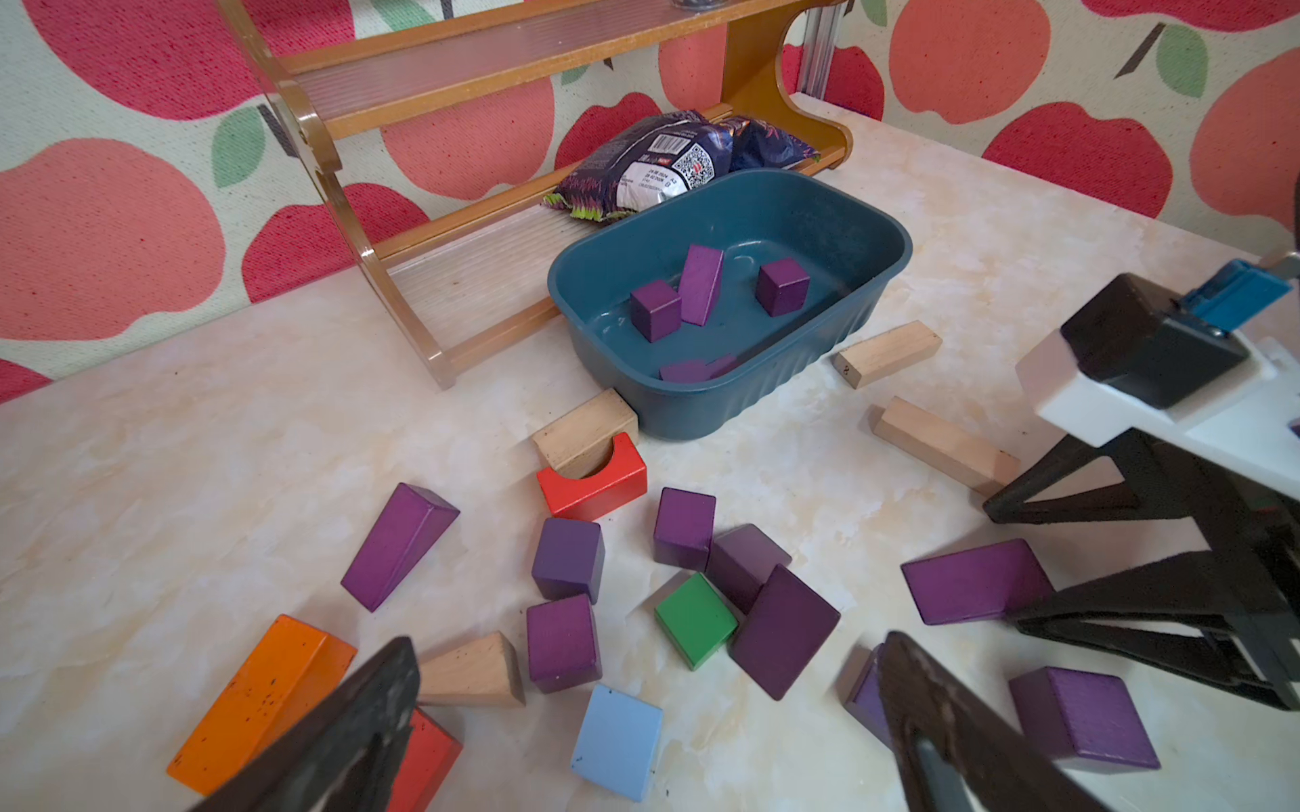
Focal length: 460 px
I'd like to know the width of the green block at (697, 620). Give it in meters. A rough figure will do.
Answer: Approx. 0.03 meters.
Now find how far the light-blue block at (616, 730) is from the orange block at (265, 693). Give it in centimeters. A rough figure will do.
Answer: Approx. 15 centimeters.
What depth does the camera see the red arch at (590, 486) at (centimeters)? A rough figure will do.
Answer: Approx. 25 centimeters.
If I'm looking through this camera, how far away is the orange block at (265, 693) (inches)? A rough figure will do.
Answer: Approx. 8 inches.
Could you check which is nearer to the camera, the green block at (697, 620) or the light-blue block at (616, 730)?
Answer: The light-blue block.
